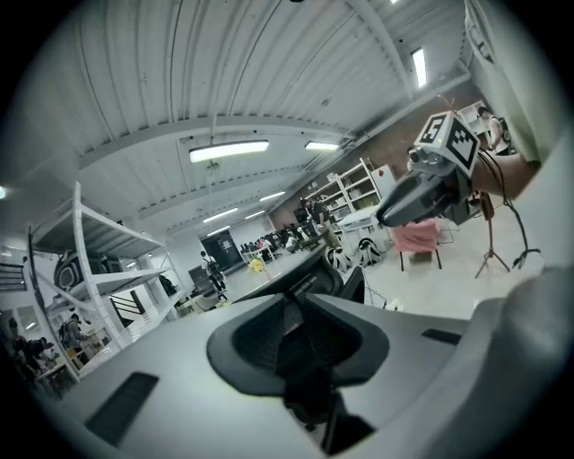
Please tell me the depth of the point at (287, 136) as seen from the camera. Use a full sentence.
The point at (287, 136) sits 2.60 m from the camera.
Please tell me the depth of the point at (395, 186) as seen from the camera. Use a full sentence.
The point at (395, 186) sits 0.20 m from the camera.
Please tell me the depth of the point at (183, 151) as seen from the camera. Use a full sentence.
The point at (183, 151) sits 1.59 m from the camera.
